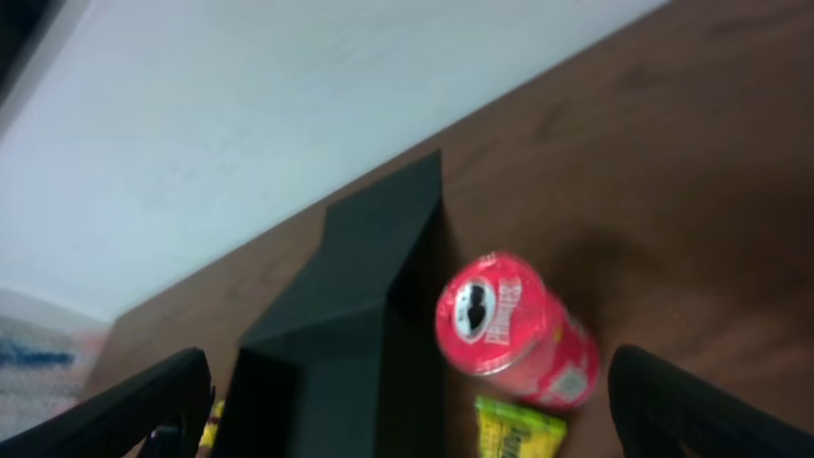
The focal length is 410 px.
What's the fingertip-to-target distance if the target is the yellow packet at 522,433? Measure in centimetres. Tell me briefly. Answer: 19.9 cm away.
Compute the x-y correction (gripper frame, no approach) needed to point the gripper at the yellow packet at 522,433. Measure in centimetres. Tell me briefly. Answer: You'd move 7.3 cm to the right and 15.1 cm down.
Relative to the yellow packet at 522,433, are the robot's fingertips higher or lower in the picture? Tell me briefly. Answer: In the picture, the robot's fingertips appear higher than the yellow packet at 522,433.
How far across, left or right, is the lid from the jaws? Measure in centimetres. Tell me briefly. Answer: About 5.3 cm to the right, I think.
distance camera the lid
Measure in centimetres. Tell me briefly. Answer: About 22.9 cm.
